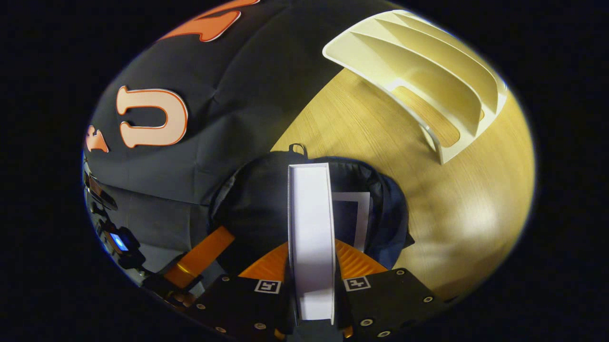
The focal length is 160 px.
| closer one (the spot at pixel (x=332, y=270), the spot at pixel (x=290, y=88)) | the spot at pixel (x=332, y=270) |
| the spot at pixel (x=246, y=143) distance from viewpoint | 0.55 metres |
| the spot at pixel (x=305, y=83) compared to the spot at pixel (x=288, y=273), nearer | the spot at pixel (x=288, y=273) |
| proximity winner the spot at pixel (x=239, y=93) vs the spot at pixel (x=323, y=287) | the spot at pixel (x=323, y=287) |
| Euclidean the spot at pixel (x=246, y=143)–the spot at pixel (x=290, y=88) | 0.29 metres |
| measured distance the spot at pixel (x=332, y=270) to the spot at pixel (x=305, y=83) | 0.51 metres |
| dist the spot at pixel (x=288, y=273) to the spot at pixel (x=323, y=287) | 0.03 metres |
